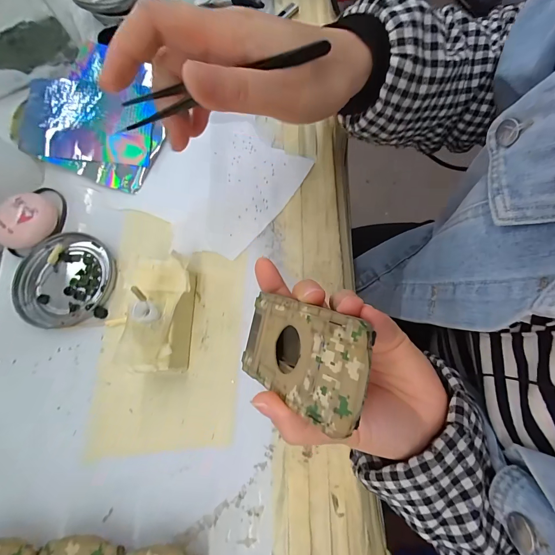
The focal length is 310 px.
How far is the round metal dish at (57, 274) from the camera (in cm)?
26.2
